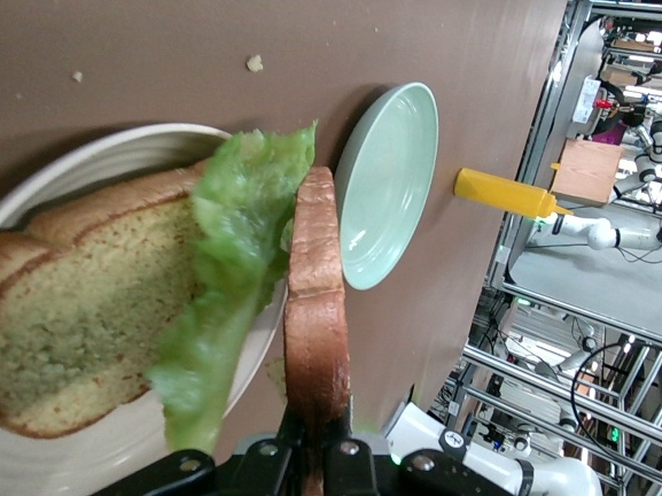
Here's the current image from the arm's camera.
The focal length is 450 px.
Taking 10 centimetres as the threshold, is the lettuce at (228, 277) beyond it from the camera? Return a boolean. True
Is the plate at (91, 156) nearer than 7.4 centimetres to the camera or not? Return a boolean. False
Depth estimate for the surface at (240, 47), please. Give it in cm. Approx. 23.8 centimetres
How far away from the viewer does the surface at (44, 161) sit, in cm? Approx. 17.3 centimetres
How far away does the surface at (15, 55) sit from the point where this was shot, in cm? Approx. 15.5 centimetres
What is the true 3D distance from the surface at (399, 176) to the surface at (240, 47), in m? Approx. 0.266 metres
